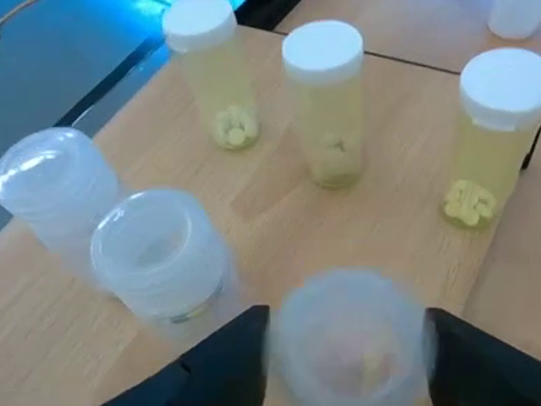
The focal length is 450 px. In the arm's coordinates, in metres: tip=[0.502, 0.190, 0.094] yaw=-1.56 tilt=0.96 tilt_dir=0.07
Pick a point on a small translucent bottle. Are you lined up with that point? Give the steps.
Small translucent bottle: at (323, 49)
Going straight down, the gripper lands at: (349, 330)
Gap right in the image ≈ -0.003 m
Gap up in the image ≈ 0.090 m
Image right, in the arm's axes = (cos(yaw), sin(yaw)) = (cos(-1.56), sin(-1.56)) = (0.011, -1.000)
Image up, in the arm's axes = (-sin(yaw), cos(yaw)) = (1.000, 0.011)
Move = gap right * image right + gap up * image up = -0.003 * (0.011, -1.000) + 0.090 * (1.000, 0.011) = (0.090, 0.004) m
New position = tip + move = (0.502, 0.190) + (0.090, 0.004) = (0.592, 0.194) m
Length of the move = sqrt(0.090^2 + 0.004^2) = 0.090 m
Lined up (within 0.02 m)? 0.090 >= 0.02, so no
